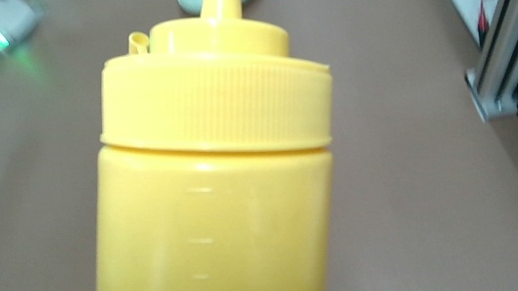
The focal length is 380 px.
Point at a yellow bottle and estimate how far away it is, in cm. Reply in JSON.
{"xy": [214, 162], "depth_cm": 8.0}
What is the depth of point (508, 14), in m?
0.412
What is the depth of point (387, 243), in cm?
47.1
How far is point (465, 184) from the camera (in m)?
0.486
